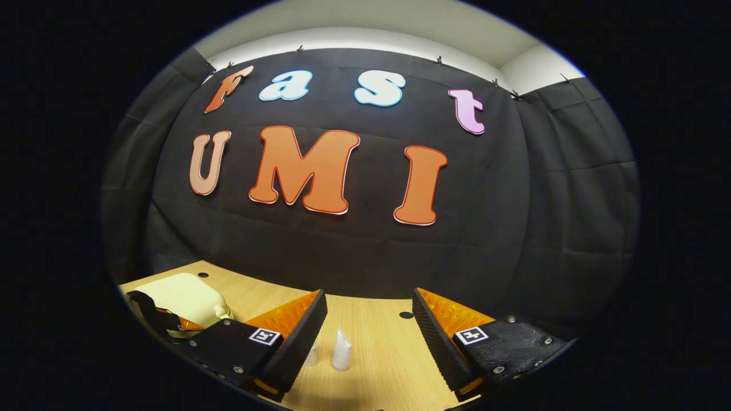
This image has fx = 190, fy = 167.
From the viewpoint of this photo, the spot at (265, 135) is 0.55 meters away.
The depth of the spot at (332, 207) is 0.59 meters.
The camera's distance to the spot at (401, 156) comes out to 0.59 meters.
By my estimate, the spot at (497, 286) is 0.66 meters from the camera.
The z-distance from the camera to the spot at (290, 88) is 0.55 meters.
Going straight from the spot at (265, 135) to the spot at (476, 288) covers 1.14 meters.
The distance between the lens and the spot at (392, 254) is 0.62 meters.
